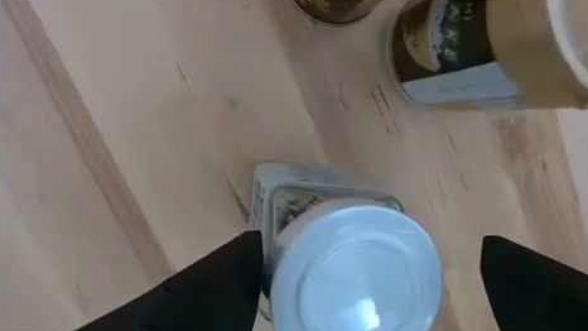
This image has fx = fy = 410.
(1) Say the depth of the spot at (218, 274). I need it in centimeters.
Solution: 7.9 centimeters.
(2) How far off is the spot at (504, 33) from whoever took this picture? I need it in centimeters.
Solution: 11.2 centimeters.
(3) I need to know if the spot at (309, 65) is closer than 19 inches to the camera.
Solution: Yes.
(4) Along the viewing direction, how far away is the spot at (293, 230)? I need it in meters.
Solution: 0.100 meters.
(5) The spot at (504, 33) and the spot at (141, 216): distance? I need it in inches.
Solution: 6.5 inches.
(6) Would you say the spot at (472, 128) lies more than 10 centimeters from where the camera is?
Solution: Yes.
